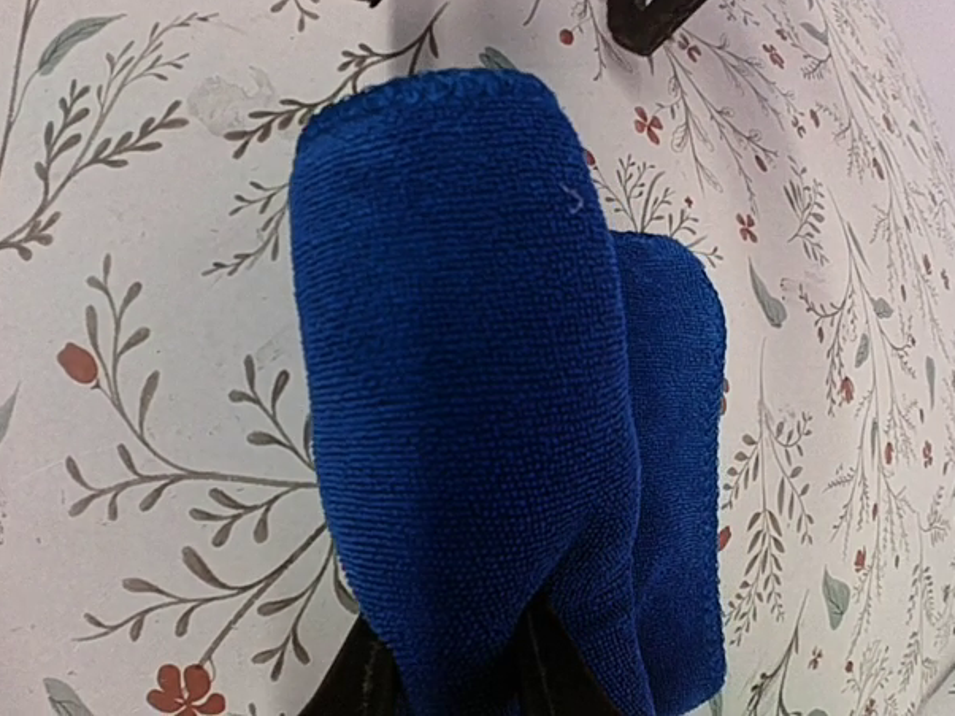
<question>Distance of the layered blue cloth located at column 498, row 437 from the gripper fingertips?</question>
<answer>~4.4 cm</answer>
